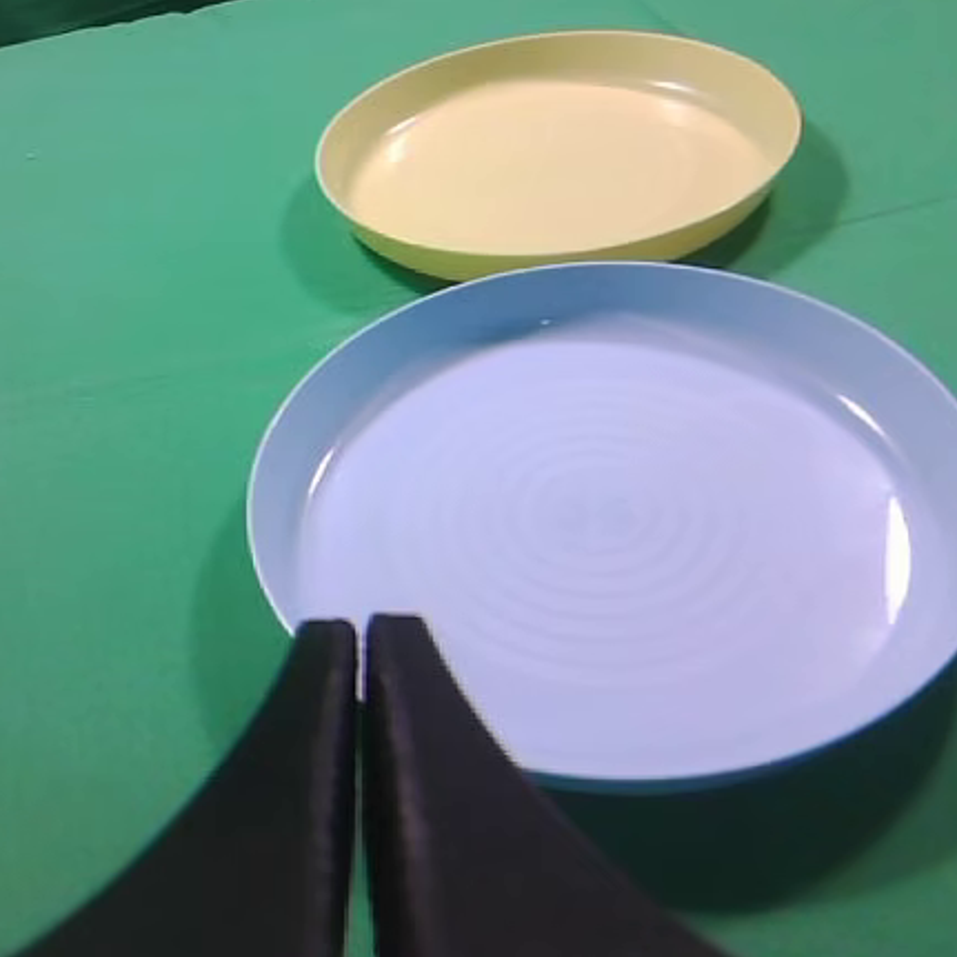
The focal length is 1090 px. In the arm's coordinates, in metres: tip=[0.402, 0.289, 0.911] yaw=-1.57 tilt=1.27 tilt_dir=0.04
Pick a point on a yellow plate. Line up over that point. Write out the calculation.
Yellow plate: at (558, 147)
Where the gripper would land: below the image
Error right in the image ~ 0.077 m
Error up in the image ~ 0.393 m
Image right, in the arm's axes = (cos(yaw), sin(yaw)) = (cos(-1.57), sin(-1.57)) = (0.001, -1.000)
Image up, in the arm's axes = (-sin(yaw), cos(yaw)) = (1.000, 0.001)
Move = error right * image right + error up * image up = 0.077 * (0.001, -1.000) + 0.393 * (1.000, 0.001) = (0.393, -0.077) m
Target = tip + move = (0.402, 0.289) + (0.393, -0.077) = (0.795, 0.212) m
Distance to move = sqrt(0.393**2 + (-0.077)**2) = 0.400 m
Lined up to begin with (within 0.02 m)? 0.400 >= 0.02, so no
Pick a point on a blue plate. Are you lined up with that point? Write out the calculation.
Blue plate: at (633, 516)
Where the gripper would land: below the image
Error right in the image ~ 0.066 m
Error up in the image ~ 0.158 m
Image right, in the arm's axes = (cos(yaw), sin(yaw)) = (cos(-1.57), sin(-1.57)) = (0.001, -1.000)
Image up, in the arm's axes = (-sin(yaw), cos(yaw)) = (1.000, 0.001)
Move = error right * image right + error up * image up = 0.066 * (0.001, -1.000) + 0.158 * (1.000, 0.001) = (0.158, -0.066) m
Target = tip + move = (0.402, 0.289) + (0.158, -0.066) = (0.560, 0.223) m
Distance to move = sqrt(0.158**2 + (-0.066)**2) = 0.171 m
Lined up (within 0.02 m)? 0.171 >= 0.02, so no
